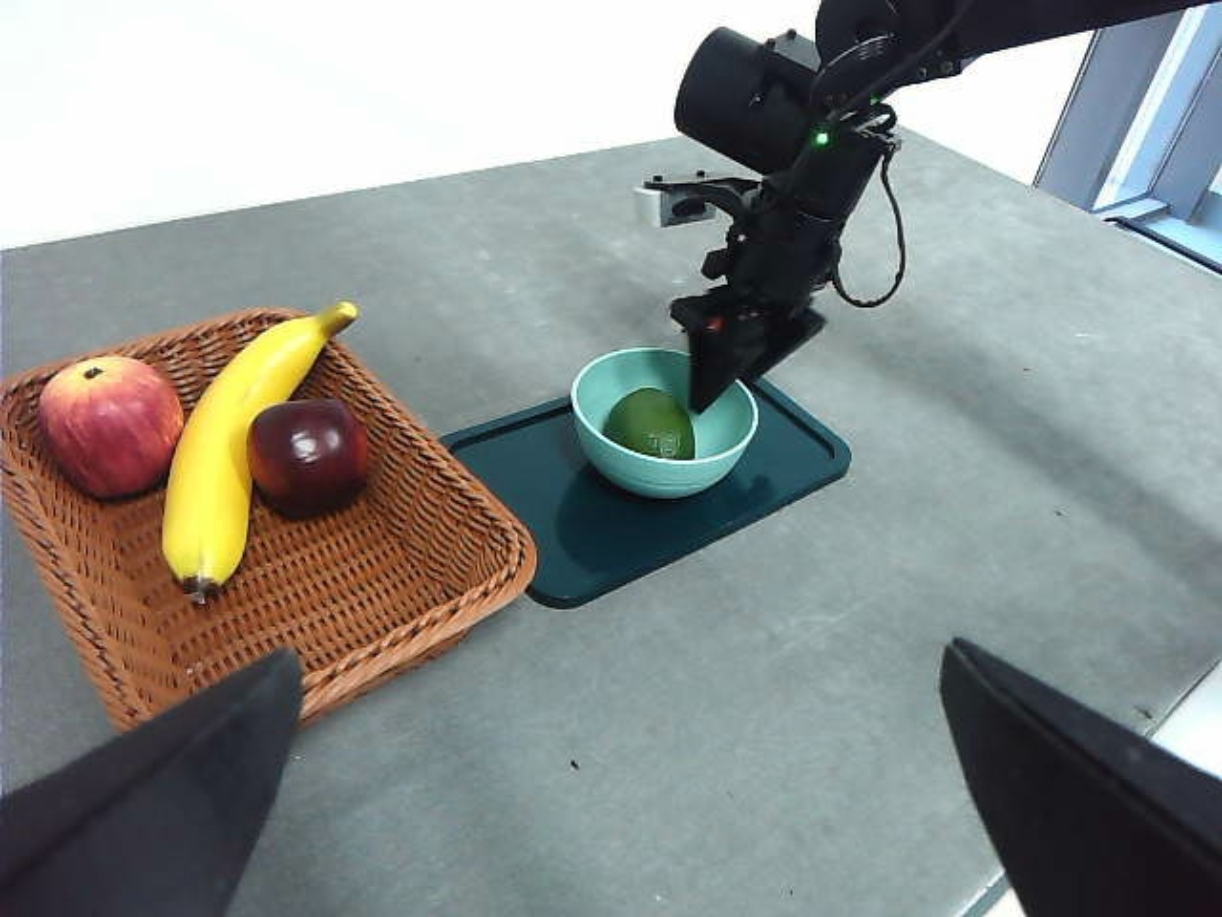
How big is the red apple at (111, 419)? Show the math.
Actual span ≈ 7.7 cm
Edges: (90, 360), (139, 493)
Apparent span = sqrt((139 - 90)^2 + (493 - 360)^2) = 142 px
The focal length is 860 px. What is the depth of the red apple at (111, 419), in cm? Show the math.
Distance = focal length * actual span / apparent span = 860 * 7.7 / 142 = 46.6 cm
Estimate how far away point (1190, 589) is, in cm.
56.6
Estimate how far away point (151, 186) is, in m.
0.752
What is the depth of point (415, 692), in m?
0.443
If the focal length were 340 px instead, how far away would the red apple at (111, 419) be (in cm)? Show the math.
Distance = focal length * actual span / apparent span = 340 * 7.7 / 142 = 18.4 cm
